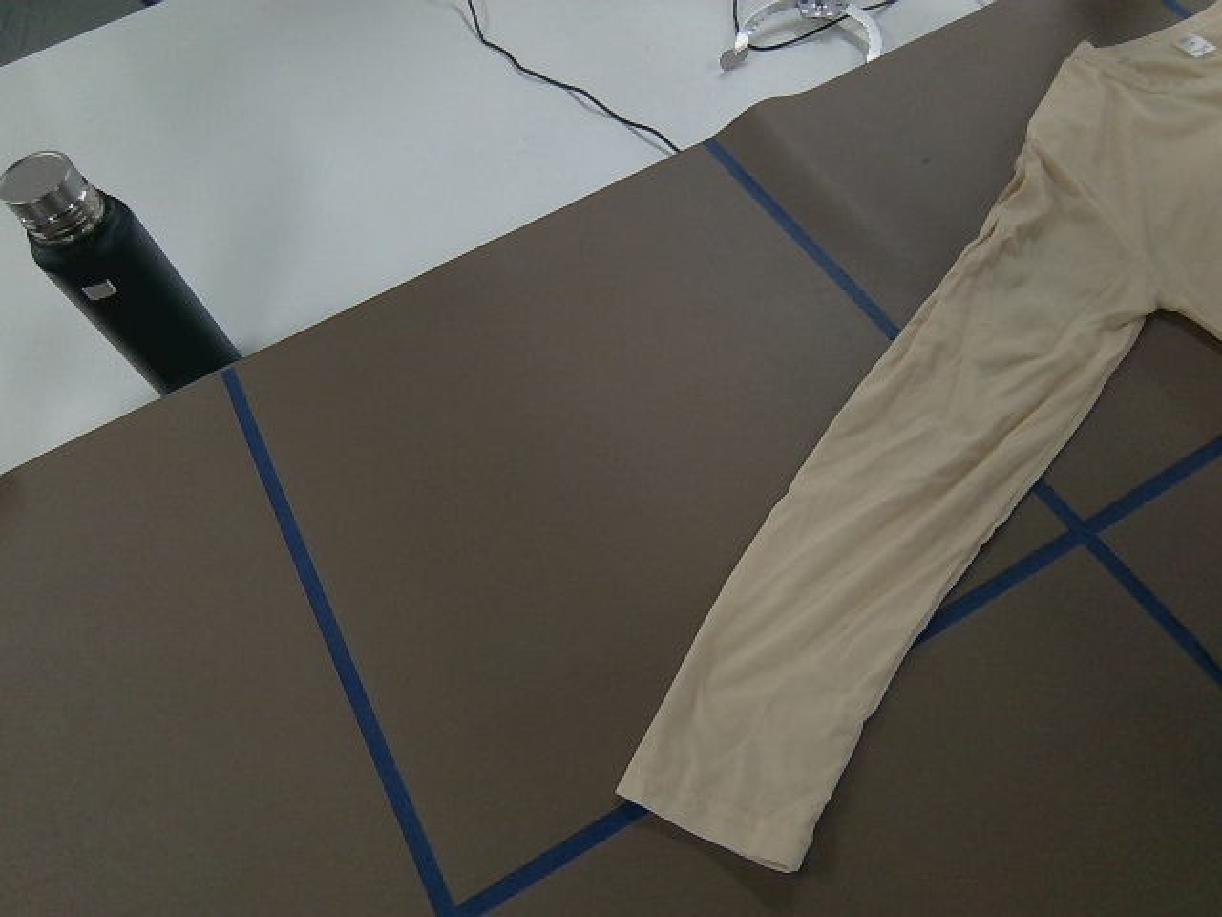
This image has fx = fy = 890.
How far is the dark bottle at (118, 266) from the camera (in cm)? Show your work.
Real size ~ 6.6 cm
Opposite edges: (78, 305), (149, 238)
Size in pixels = sqrt((149 - 78)**2 + (305 - 238)**2) = 98 px
Depth = focal length * real size / size in pixels = 890 * 6.6 / 98 = 59.9 cm
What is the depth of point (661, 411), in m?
0.58
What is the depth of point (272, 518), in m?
0.56
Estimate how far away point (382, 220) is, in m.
0.84
